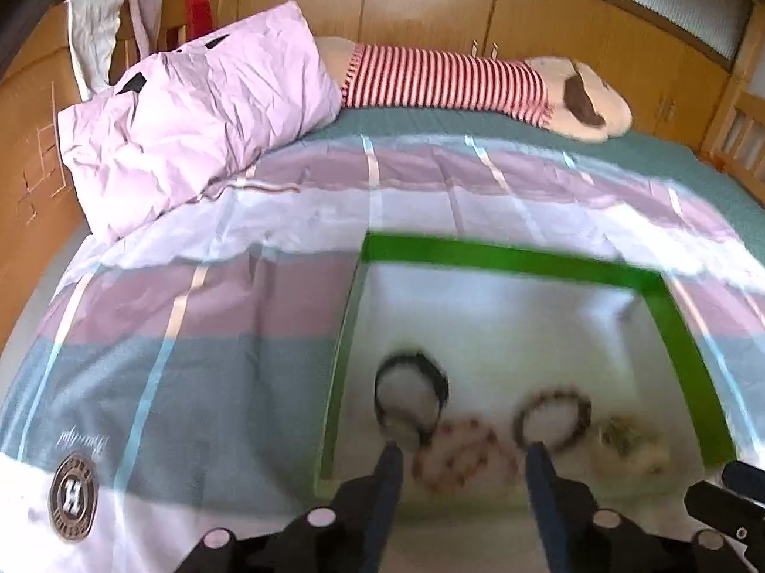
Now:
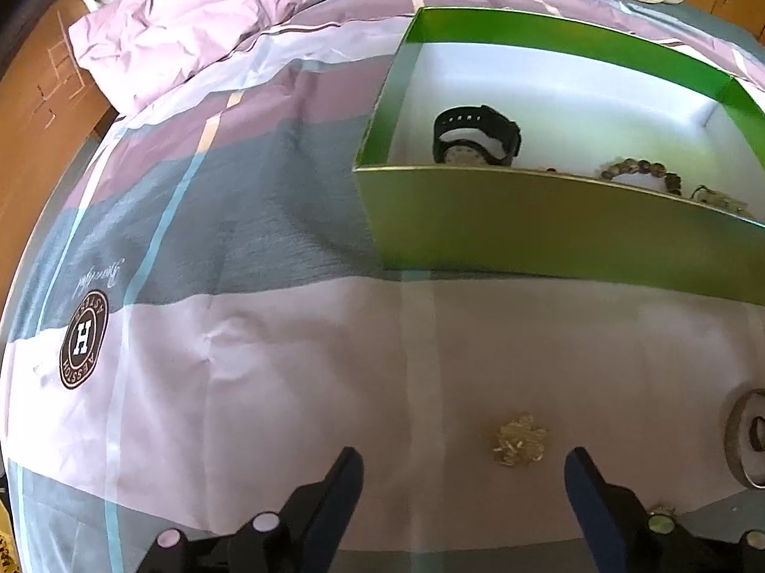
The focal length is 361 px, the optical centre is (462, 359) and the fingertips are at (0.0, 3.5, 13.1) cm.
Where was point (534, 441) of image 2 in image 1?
out of view
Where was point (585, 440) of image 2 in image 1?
out of view
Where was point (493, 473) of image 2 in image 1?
out of view
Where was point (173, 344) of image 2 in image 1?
[168, 541]
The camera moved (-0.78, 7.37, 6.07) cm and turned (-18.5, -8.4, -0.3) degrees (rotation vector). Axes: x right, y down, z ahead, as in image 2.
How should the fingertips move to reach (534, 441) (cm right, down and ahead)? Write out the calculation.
In image 1: out of view, so can't triangulate
Estimated depth ≈ 14.2 cm
Right of the camera = (x - centre x) * depth / focal length = (534 - 462) * 14.2 / 361 = 2.8 cm
Down from the camera = (y - centre y) * depth / focal length = (441 - 359) * 14.2 / 361 = 3.2 cm
From the fingertips = (right, down, depth) - fingertips = (2.8, 3.2, 14.2) - (0.0, 3.5, 13.1) = (2.8, -0.3, 1.1) cm
Is that point where the fingertips would close? maybe
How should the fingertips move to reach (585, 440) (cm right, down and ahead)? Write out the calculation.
In image 1: out of view, so can't triangulate
Estimated depth ≈ 15.3 cm
Right of the camera ≈ 5.5 cm
Down from the camera ≈ 3.6 cm
From the fingertips = (right, down, depth) - fingertips = (5.5, 3.6, 15.3) - (0.0, 3.5, 13.1) = (5.5, 0.1, 2.2) cm
Is that point where the fingertips would close? no
